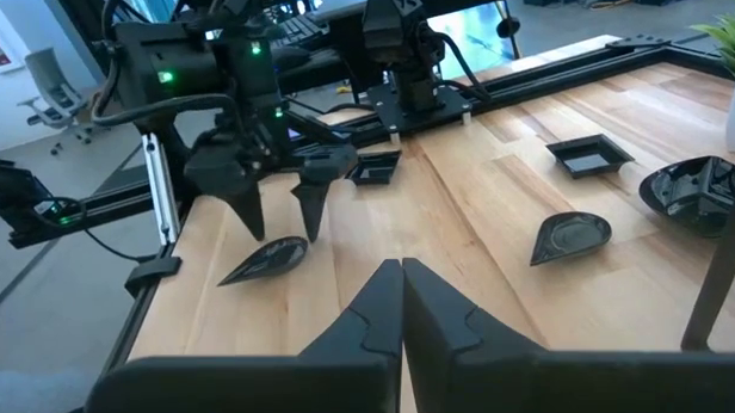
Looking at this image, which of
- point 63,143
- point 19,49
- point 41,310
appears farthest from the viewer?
point 63,143

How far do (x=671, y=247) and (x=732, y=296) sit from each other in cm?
5.1

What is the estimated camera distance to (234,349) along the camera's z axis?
316 mm

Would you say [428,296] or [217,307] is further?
[217,307]

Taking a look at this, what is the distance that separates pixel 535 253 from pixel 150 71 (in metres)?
0.316

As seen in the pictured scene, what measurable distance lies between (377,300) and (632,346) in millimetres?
243

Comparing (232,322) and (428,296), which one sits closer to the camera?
(428,296)

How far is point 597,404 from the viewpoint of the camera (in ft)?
0.118

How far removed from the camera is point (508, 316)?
280mm

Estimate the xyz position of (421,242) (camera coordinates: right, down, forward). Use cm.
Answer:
(5.1, 3.5, 36.9)

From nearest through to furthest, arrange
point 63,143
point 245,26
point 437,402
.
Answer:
point 437,402 → point 245,26 → point 63,143

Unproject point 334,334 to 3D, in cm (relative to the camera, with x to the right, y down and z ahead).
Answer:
(-0.5, 2.1, 6.3)

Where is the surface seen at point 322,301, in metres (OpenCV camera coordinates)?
(-0.039, 0.082, 0.337)

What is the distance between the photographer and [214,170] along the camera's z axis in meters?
0.311

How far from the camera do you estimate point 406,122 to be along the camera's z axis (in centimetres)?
55.1

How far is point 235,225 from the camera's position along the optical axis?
1.561 ft

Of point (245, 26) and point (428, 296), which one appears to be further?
point (245, 26)

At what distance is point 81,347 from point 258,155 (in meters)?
1.707

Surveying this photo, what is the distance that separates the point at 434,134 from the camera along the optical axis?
54.5cm

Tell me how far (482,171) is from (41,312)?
7.324ft

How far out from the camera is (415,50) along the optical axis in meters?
0.515

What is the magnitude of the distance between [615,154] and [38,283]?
2623mm

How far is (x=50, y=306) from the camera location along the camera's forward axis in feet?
6.005
